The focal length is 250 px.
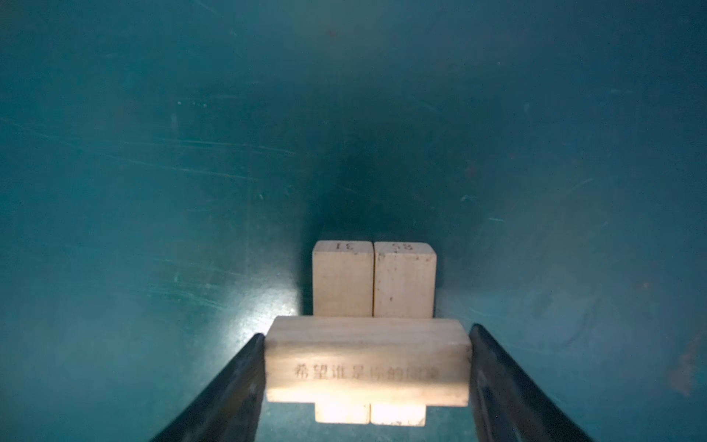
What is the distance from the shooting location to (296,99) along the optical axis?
0.103 metres

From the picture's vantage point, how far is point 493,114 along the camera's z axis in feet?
0.335

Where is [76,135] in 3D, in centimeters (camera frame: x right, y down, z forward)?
(-12.0, -2.7, 10.6)

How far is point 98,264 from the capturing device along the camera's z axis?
0.115m

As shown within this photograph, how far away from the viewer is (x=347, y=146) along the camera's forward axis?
10.5 cm

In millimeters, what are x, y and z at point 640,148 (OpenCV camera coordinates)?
(119, -21, 103)

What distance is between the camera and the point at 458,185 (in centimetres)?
10.7

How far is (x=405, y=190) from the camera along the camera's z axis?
10.8 centimetres

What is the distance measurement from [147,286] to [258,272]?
0.177ft

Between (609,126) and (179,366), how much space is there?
0.723ft

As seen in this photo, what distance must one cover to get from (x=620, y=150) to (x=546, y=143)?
3.1cm

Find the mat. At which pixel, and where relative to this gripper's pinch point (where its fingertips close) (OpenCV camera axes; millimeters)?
[154, 154], offset (-86, -70, 13)

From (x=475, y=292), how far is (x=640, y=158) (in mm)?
86

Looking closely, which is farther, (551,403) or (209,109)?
(209,109)

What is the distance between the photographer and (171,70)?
0.102m

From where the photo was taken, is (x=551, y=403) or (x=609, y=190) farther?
(x=609, y=190)

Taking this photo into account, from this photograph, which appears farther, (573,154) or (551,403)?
(573,154)

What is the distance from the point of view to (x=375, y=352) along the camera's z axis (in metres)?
0.087
